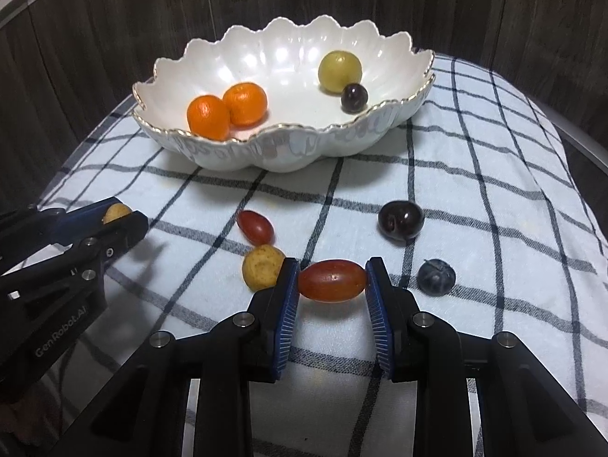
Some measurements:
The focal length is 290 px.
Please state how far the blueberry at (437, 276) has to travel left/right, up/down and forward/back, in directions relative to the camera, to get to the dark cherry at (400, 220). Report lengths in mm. Left by 17 millimeters; up by 29 millimeters; forward by 20 millimeters.
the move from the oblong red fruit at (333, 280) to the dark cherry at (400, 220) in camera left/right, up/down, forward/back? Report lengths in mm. Right by 39 millimeters; up by 18 millimeters; forward by 51 millimeters.
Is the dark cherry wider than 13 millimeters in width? Yes.
